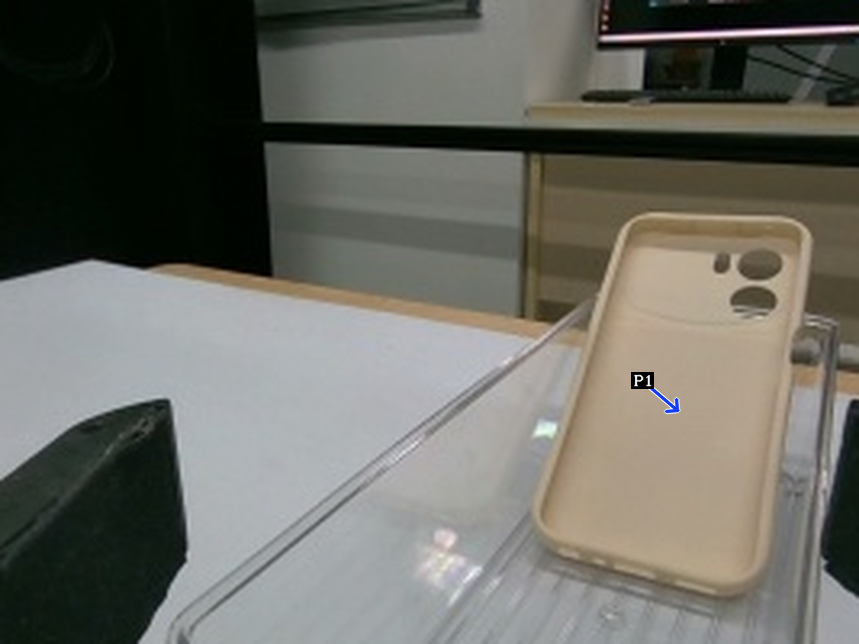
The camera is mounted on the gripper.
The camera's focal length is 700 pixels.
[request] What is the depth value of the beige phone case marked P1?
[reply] roughly 0.268 m
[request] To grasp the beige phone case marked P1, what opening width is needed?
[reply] roughly 0.079 m
